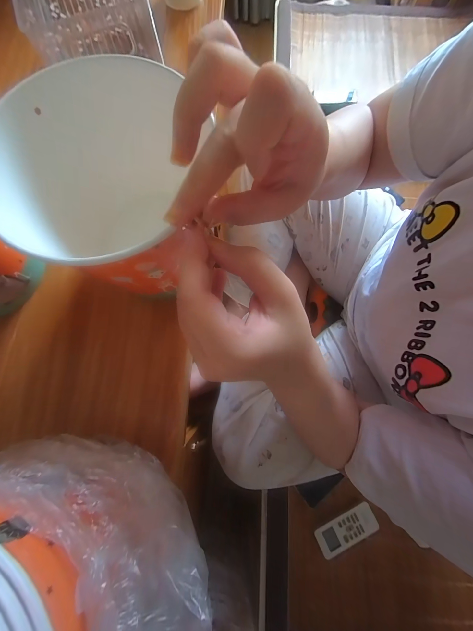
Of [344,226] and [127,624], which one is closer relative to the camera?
[127,624]

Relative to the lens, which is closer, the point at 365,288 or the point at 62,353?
the point at 62,353

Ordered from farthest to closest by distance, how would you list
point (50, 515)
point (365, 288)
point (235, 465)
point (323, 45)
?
point (323, 45), point (365, 288), point (235, 465), point (50, 515)

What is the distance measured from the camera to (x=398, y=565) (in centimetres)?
51.7

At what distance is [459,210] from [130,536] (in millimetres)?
389

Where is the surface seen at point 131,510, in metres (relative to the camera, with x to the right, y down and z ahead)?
(-0.077, 0.144, 0.178)

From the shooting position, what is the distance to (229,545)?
66.3cm

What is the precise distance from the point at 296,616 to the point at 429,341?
655mm

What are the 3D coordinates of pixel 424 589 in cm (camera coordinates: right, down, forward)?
(38.4, 56.2, 49.3)

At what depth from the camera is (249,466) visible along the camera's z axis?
351 mm

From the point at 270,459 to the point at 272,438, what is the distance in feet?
0.09

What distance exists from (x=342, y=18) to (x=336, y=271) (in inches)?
39.03

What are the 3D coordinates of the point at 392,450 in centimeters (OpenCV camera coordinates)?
(16.1, 13.9, 24.9)

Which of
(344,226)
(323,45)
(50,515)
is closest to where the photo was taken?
(50,515)

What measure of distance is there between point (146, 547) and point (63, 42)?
2.052ft

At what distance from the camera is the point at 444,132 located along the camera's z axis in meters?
0.23

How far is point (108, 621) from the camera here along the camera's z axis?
0.13 m

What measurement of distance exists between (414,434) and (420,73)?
14.24 inches

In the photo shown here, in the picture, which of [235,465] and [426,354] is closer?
[426,354]

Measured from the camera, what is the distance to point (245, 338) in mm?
134

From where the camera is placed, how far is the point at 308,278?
595 millimetres

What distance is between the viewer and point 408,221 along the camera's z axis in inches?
11.84

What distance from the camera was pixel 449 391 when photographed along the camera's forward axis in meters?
0.21
